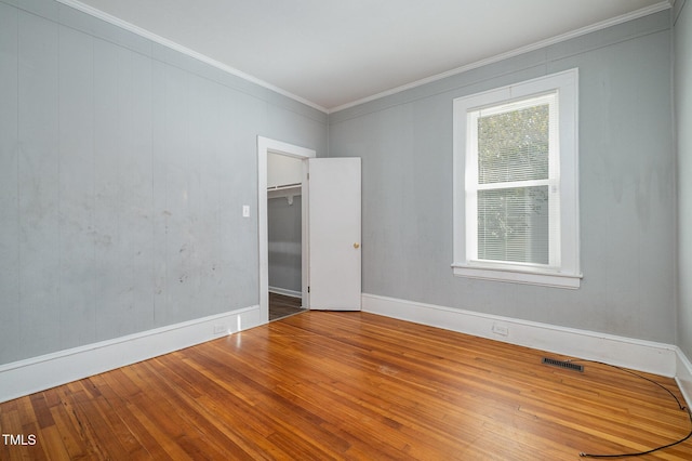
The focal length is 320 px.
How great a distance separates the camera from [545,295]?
304cm

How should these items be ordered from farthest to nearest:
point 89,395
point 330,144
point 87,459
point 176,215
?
point 330,144, point 176,215, point 89,395, point 87,459

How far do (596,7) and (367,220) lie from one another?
3033mm

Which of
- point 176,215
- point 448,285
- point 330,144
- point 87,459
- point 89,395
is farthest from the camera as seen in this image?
point 330,144

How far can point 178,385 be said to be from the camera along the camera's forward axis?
7.82 ft

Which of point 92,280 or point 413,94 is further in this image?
point 413,94

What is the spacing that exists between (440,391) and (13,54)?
3808mm

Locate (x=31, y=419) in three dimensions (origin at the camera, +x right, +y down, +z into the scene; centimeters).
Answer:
(-194, 117, 197)

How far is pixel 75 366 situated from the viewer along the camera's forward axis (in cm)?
246

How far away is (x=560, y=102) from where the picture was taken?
2.93 meters

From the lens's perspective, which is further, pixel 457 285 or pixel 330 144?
pixel 330 144

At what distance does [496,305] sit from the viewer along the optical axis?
3326 mm

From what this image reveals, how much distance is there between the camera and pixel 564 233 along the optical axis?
9.54ft

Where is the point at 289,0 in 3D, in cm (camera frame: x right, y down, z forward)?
(-44, -177, 246)

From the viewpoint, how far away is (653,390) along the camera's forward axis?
2.28 meters

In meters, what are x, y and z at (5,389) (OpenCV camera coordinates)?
(-2.32, 1.08, 2.17)

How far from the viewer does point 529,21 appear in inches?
108

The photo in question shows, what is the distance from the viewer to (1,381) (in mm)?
2154

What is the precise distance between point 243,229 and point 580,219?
3.39 meters

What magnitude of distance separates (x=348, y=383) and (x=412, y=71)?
130 inches

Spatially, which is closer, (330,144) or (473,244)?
(473,244)

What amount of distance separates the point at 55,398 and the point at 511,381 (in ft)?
10.8

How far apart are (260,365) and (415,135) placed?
307cm
